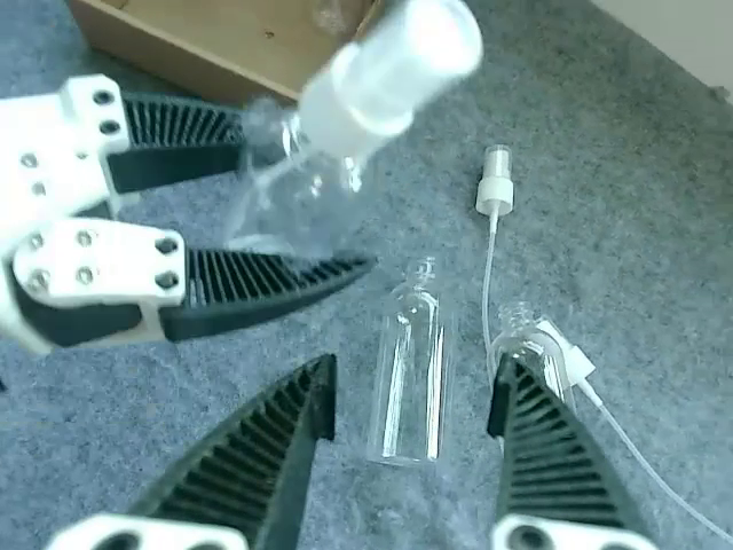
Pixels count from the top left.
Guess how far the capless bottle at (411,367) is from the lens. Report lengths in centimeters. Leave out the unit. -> 29.2
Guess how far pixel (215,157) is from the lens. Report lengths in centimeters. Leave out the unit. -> 16.9
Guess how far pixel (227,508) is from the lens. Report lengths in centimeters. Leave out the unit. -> 8.1
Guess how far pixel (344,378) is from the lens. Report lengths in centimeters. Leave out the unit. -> 28.3
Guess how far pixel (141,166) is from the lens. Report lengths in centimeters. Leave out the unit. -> 15.2
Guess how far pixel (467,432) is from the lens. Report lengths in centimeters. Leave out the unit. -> 28.4
